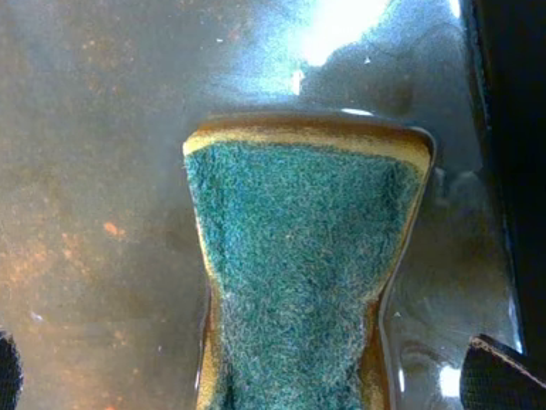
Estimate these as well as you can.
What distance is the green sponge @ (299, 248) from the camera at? ~103 mm
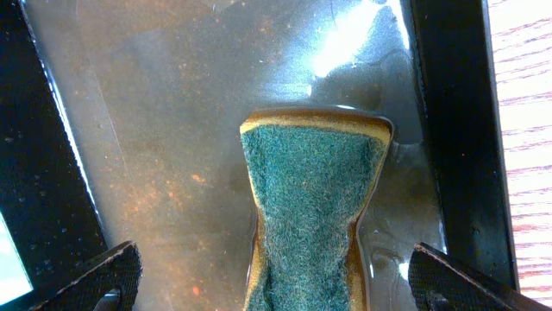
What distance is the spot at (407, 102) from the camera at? ~111 mm
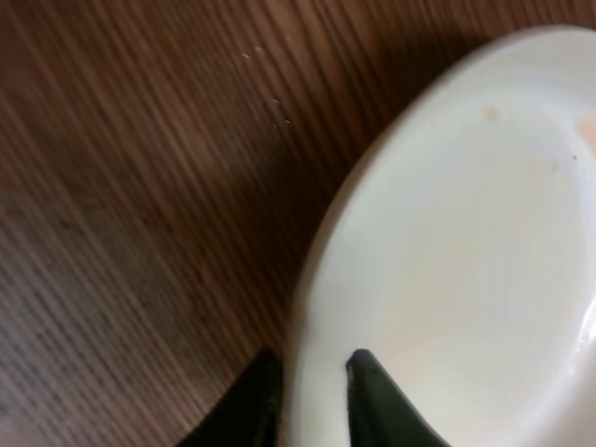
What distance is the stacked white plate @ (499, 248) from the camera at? ~162 mm
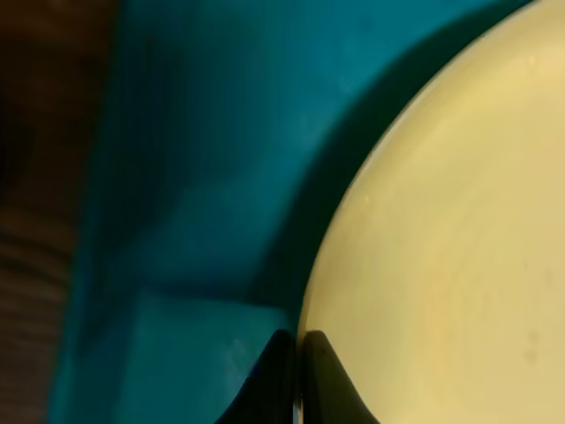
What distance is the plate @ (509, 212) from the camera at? ~105 mm
